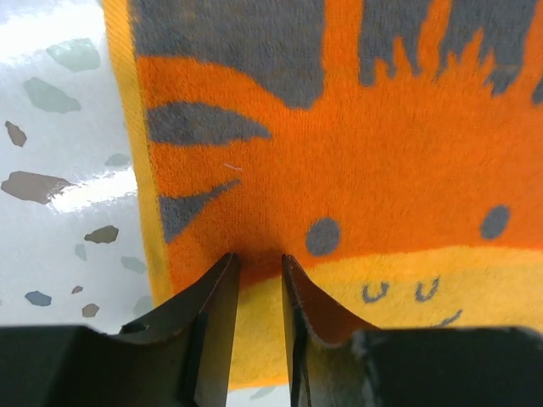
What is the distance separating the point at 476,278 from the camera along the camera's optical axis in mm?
185

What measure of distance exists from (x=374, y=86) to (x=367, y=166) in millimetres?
32

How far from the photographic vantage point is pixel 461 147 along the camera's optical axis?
0.483ft

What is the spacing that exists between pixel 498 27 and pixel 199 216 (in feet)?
0.46

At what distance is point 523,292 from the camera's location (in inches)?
7.82

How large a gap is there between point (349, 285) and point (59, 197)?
13.4cm

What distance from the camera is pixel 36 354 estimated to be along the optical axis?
0.03m

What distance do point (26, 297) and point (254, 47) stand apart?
0.453ft

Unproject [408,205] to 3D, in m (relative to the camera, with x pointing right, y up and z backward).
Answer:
(0.061, 0.000, -0.154)

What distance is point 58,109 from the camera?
4.43 inches

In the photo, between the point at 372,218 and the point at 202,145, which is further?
the point at 372,218

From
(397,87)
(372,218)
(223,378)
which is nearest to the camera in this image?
(223,378)

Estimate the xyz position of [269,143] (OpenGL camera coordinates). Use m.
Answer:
(-0.003, 0.024, -0.129)

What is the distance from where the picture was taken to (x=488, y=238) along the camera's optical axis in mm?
174

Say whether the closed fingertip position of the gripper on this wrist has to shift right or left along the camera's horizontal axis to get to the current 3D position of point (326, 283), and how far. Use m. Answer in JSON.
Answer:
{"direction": "right", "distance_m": 0.033}

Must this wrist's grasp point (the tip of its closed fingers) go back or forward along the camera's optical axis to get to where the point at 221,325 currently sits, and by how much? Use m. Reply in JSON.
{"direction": "back", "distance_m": 0.046}

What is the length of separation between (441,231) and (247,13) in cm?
13.3

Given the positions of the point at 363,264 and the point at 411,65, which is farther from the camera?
the point at 363,264

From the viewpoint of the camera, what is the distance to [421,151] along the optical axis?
0.471ft

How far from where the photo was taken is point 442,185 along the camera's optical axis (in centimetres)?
15.3

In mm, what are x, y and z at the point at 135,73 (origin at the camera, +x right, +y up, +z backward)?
(-47, 45, -110)

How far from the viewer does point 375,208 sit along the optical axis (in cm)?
15.1

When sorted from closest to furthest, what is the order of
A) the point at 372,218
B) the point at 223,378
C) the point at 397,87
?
the point at 223,378, the point at 397,87, the point at 372,218

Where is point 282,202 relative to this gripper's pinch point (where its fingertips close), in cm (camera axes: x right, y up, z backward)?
(1.1, 2.6, 0.8)

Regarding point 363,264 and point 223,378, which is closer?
point 223,378

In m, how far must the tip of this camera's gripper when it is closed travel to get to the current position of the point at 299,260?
0.02
